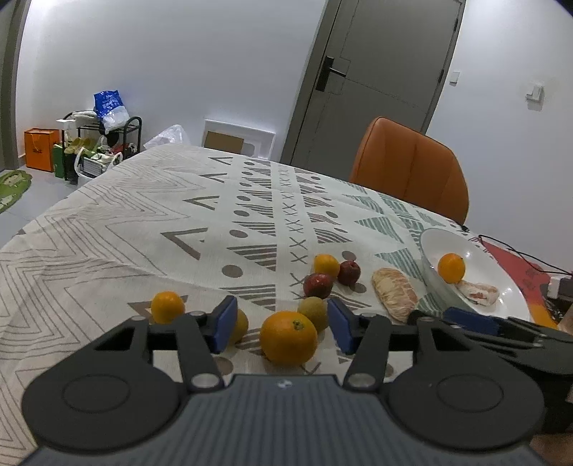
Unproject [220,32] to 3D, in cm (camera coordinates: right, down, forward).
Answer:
(-39.5, -127.8, 124.1)

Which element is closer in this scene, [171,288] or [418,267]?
[171,288]

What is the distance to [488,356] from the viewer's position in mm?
57

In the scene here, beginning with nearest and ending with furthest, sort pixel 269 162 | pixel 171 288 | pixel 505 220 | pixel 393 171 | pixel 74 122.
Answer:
1. pixel 171 288
2. pixel 269 162
3. pixel 393 171
4. pixel 505 220
5. pixel 74 122

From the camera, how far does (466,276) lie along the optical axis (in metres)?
0.338

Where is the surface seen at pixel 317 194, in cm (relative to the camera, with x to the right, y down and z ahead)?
(5.3, -7.3, 42.5)

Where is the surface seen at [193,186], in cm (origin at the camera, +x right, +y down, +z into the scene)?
(-12.4, -7.3, 34.6)

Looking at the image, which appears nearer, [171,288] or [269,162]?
[171,288]

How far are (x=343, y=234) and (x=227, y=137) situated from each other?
57.98 inches

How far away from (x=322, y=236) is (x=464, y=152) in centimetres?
136.7

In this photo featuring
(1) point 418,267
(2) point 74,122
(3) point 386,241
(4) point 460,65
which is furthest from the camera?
(2) point 74,122

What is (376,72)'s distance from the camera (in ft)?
4.497

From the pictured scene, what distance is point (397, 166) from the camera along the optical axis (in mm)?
755

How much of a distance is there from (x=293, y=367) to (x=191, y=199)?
0.232 meters

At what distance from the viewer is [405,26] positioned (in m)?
1.168

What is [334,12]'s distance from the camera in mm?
1162

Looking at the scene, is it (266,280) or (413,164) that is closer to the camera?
(266,280)

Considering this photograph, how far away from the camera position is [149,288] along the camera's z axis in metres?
0.190

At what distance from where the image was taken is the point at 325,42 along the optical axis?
1.281 metres

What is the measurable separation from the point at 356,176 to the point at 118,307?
64.4 centimetres

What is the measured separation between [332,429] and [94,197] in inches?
13.15

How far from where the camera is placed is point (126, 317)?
0.527ft

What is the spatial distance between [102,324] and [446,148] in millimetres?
1027
